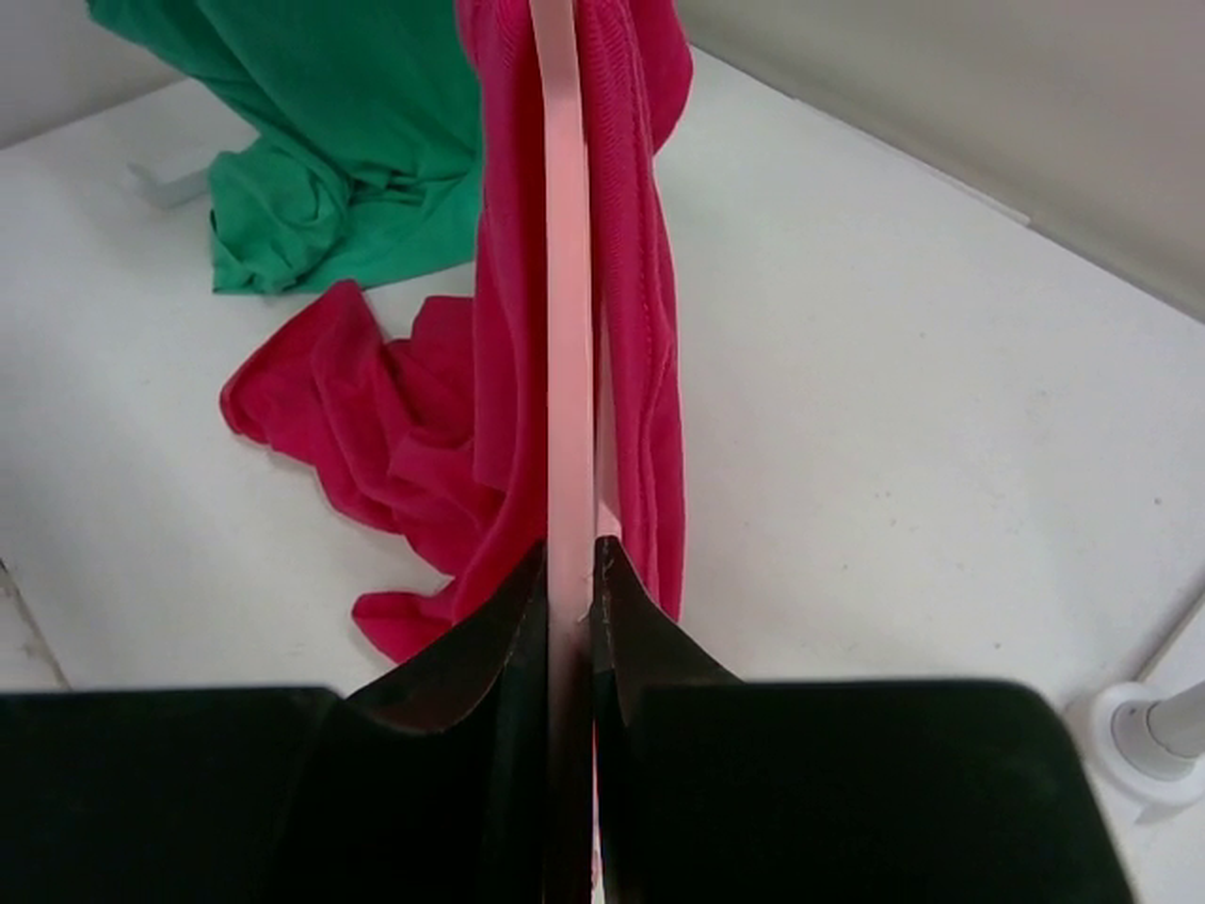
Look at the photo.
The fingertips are 249 mm off the table.
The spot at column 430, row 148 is 35 mm above the table.
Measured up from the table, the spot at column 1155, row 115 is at 91 mm.
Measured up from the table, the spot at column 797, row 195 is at 0 mm.
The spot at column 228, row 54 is 125 mm above the table.
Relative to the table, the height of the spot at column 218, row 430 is 0 mm.
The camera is 384 mm above the table.
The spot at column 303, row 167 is 57 mm above the table.
